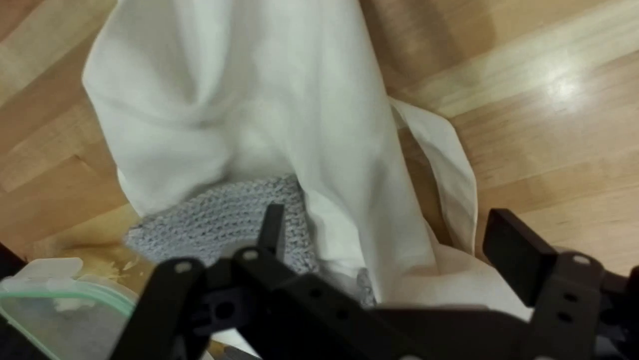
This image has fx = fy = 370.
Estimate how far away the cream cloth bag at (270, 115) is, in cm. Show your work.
True size: about 22.2 cm
Endpoints: (91, 50), (476, 191)
Size in the image = sqrt((476 - 91)^2 + (191 - 50)^2) = 410 px
Distance = focal length * true size / size in the image = 370 * 22.2 / 410 = 20.0 cm
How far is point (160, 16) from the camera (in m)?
0.181
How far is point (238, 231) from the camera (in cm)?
23.4
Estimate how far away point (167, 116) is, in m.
0.202
